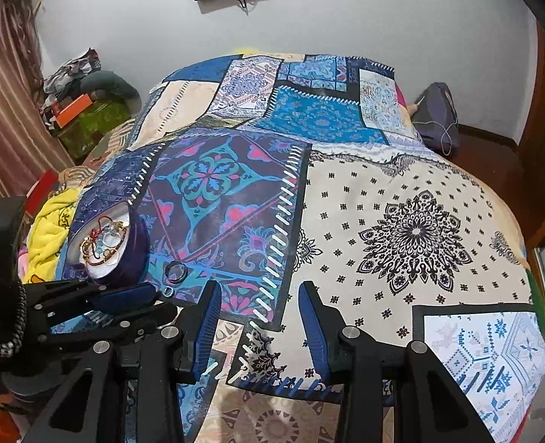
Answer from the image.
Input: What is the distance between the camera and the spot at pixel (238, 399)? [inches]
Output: 5.0 in
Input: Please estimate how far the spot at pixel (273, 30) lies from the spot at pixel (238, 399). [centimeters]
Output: 150.8 cm
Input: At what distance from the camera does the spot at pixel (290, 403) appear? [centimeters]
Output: 11.4 cm
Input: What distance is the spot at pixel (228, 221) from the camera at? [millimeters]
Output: 226 mm
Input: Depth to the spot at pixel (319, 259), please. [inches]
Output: 7.7 in
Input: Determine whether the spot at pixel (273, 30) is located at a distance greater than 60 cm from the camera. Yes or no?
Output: yes
